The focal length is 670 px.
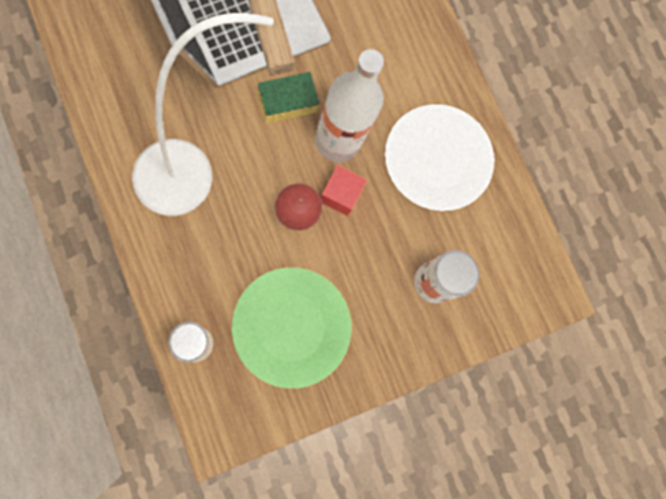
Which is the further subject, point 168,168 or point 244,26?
point 244,26

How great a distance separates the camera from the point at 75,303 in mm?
1760

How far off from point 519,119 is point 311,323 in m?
1.227

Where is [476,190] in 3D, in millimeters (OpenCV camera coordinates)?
(234, -97, 1109)

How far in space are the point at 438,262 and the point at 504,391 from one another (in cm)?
102.1

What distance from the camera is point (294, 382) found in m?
1.020

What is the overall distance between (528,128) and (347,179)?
113.7cm

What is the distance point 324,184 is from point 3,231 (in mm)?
777

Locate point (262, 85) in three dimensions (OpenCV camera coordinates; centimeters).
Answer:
(-11.2, -26.3, 106.5)

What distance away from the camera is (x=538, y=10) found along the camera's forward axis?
2074 millimetres

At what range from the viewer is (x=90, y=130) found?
3.466ft

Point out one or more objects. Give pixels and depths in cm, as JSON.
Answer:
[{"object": "plate", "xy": [440, 157], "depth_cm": 112.0}, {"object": "block", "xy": [343, 191], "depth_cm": 103.9}, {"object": "can", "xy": [446, 277], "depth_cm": 96.6}, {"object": "bottle", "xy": [351, 109], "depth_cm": 89.8}]

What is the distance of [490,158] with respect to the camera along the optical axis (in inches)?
44.08

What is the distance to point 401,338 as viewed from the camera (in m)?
1.067

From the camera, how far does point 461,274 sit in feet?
3.181

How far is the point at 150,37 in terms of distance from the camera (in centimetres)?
109.4
